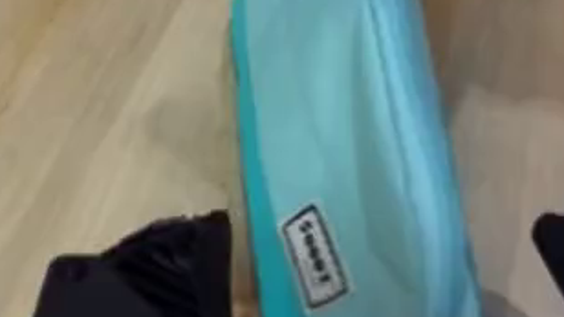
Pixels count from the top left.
In the real world, the longest dimension of the small white label is about 1.2 inches.
From the lens, the bag at pixel <356, 217> is about 8.1 inches away.
Along the camera's viewing axis, the small white label is 8.7 inches out.
The straight-line distance between the small white label at pixel <306, 233> and the bag at pixel <356, 217> is 0.9 inches.
